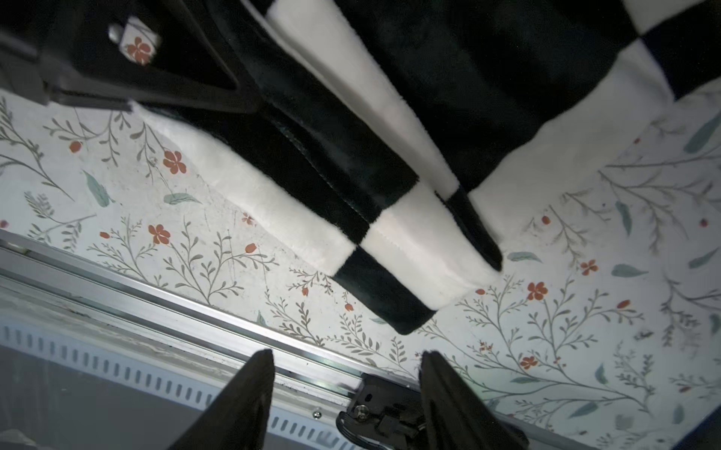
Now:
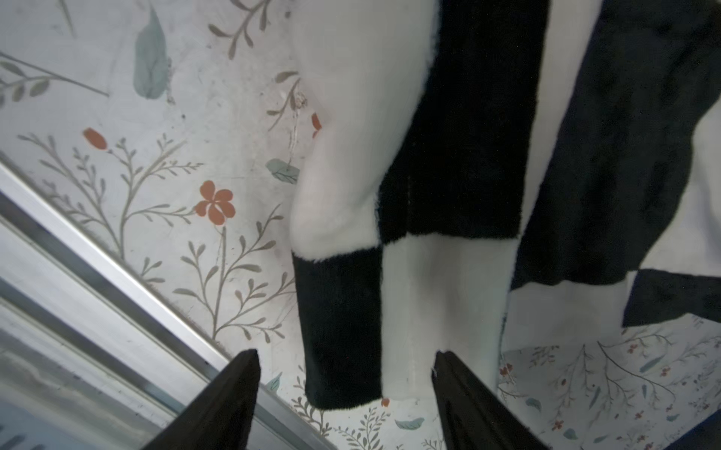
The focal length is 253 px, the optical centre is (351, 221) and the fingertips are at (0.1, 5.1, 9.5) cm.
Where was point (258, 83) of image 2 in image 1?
[133, 167]
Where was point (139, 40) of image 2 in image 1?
[88, 185]
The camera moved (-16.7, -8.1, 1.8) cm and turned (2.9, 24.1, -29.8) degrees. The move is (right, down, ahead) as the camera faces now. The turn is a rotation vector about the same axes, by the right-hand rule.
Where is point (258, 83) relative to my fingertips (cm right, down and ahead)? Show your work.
In image 1: (133, 167)
Lens distortion: small
With the camera's turn undone = (133, 167) rotated by (-2.9, -24.1, 29.8) degrees = (-47, -51)
Parallax in x = -47 - 258 = -305 px
Pixels from centre = -47 - 351 = -398 px
Depth = (focal length · move right - pixels from centre · move ahead) / parallax = (253 · (-16.7) - (-398) · 1.8) / (-305) = (-4225.1 - (-716.4)) / (-305) = -3508.7 / (-305) = 11.5 cm
Right of the camera ≈ -4.2 cm
Down from the camera ≈ -5.9 cm
From the fingertips = (right, down, depth) - fingertips = (-4.2, -5.9, 11.5) - (0.1, 5.1, 9.5) = (-4.3, -11.0, 2.0) cm
If I closed now, would that point be between the fingertips? no
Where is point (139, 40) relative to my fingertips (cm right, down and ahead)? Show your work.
In image 1: (88, 185)
Lens distortion: small
With the camera's turn undone = (88, 185) rotated by (-2.9, -24.1, 29.8) degrees = (-185, -102)
Parallax in x = -185 - 139 = -324 px
Pixels from centre = -185 - 351 = -536 px
Depth = (focal length · move right - pixels from centre · move ahead) / parallax = (253 · (-16.7) - (-536) · 1.8) / (-324) = (-4225.1 - (-964.8)) / (-324) = -3260.3 / (-324) = 10.1 cm
Right of the camera ≈ -8.5 cm
Down from the camera ≈ -6.8 cm
From the fingertips = (right, down, depth) - fingertips = (-8.5, -6.8, 10.1) - (0.1, 5.1, 9.5) = (-8.6, -11.9, 0.6) cm
If I closed now, would that point be between the fingertips? no
